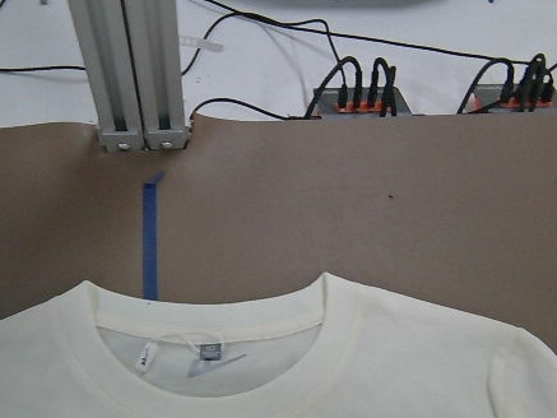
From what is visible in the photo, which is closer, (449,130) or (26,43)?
(449,130)

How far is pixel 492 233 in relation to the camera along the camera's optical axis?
0.453m

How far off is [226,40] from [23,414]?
0.473 m

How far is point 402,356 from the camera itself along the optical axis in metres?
0.395

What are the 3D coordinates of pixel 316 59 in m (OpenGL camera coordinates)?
(0.043, 0.170, -0.681)

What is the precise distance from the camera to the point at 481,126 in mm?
508

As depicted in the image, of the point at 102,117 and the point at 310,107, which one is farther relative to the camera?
the point at 310,107

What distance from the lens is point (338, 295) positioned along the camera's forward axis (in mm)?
411

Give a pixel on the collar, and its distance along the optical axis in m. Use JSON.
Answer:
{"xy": [230, 398], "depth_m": 0.368}

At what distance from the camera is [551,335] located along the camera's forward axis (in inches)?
16.28

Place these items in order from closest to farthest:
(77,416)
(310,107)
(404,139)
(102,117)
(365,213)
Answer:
(77,416) < (102,117) < (365,213) < (404,139) < (310,107)

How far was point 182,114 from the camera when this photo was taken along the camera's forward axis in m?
0.431

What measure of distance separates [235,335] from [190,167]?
0.140m

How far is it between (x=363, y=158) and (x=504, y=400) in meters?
0.206

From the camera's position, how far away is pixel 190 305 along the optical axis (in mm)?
398

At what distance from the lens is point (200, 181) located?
1.480 ft

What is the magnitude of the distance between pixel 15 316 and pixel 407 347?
0.262m

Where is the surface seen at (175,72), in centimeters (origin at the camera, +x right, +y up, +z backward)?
(-6.9, 9.1, -39.6)
